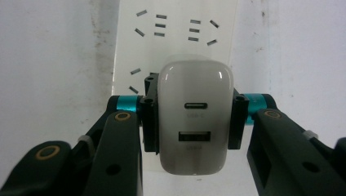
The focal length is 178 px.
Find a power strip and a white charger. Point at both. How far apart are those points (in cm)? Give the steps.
Power strip: pixel (175, 33), depth ~ 13.0 cm
White charger: pixel (194, 122), depth ~ 8.7 cm
Difference in the image plane ~ 6.0 cm
Depth difference = 13.0 - 8.7 = 4.3 cm
Total distance = sqrt(difference in the image plane**2 + depth difference**2) = sqrt(6.0**2 + 4.3**2) = 7.4 cm
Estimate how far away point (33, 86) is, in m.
0.156
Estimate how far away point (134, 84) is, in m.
0.132
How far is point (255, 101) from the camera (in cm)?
8.9
